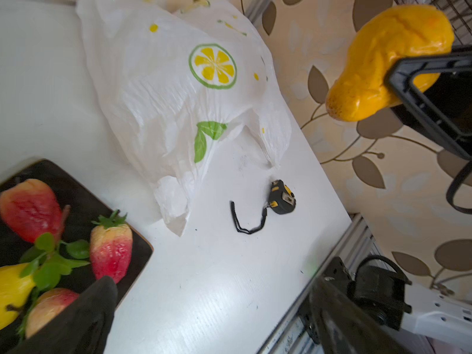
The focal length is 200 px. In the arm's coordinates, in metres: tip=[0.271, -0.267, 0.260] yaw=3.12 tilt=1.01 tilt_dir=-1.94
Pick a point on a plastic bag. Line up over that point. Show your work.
Plastic bag: at (176, 101)
Spot straight below the gripper: (134, 284)
Offset right in the picture ≈ -0.001 m
Offset up in the picture ≈ 0.192 m
Picture right, in the arm's axes = (cos(yaw), sin(yaw)) = (cos(3.12), sin(3.12)) = (-1.000, 0.022)
Picture up, in the arm's axes = (-sin(yaw), cos(yaw)) = (-0.022, -1.000)
Move = offset right * picture right + offset up * picture up = -0.001 * (-1.000, 0.022) + 0.192 * (-0.022, -1.000) = (-0.003, -0.192) m
Goal = tip + move = (0.271, -0.267) + (-0.003, -0.192) = (0.268, -0.459) m
Distance to move = sqrt((-0.003)^2 + (-0.192)^2) = 0.192 m
Lined up already (within 0.02 m)? 0.192 >= 0.02, so no
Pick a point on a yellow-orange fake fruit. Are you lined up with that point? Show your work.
Yellow-orange fake fruit: at (385, 61)
Spot straight below the gripper: (134, 284)
Offset right in the picture ≈ 0.102 m
Offset up in the picture ≈ 0.133 m
Picture right, in the arm's axes = (cos(yaw), sin(yaw)) = (cos(3.12), sin(3.12)) = (-1.000, 0.022)
Picture up, in the arm's axes = (-sin(yaw), cos(yaw)) = (-0.022, -1.000)
Move = offset right * picture right + offset up * picture up = 0.102 * (-1.000, 0.022) + 0.133 * (-0.022, -1.000) = (-0.105, -0.131) m
Goal = tip + move = (0.271, -0.267) + (-0.105, -0.131) = (0.166, -0.398) m
Distance to move = sqrt((-0.105)^2 + (-0.131)^2) = 0.168 m
Lined up (within 0.02 m)? 0.168 >= 0.02, so no
